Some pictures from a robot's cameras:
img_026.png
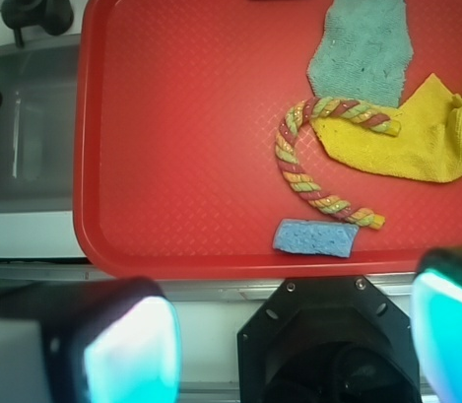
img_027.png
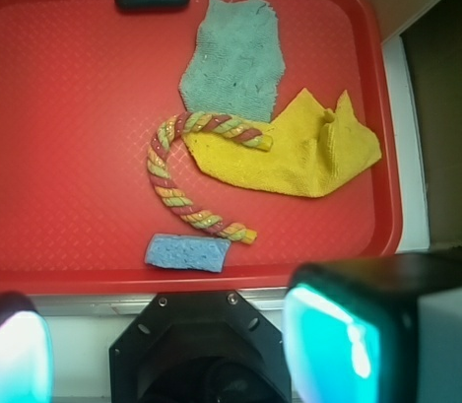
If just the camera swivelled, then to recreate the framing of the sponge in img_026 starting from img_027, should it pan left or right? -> left
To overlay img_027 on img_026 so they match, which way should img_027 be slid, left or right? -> right
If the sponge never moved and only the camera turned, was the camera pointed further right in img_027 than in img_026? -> yes
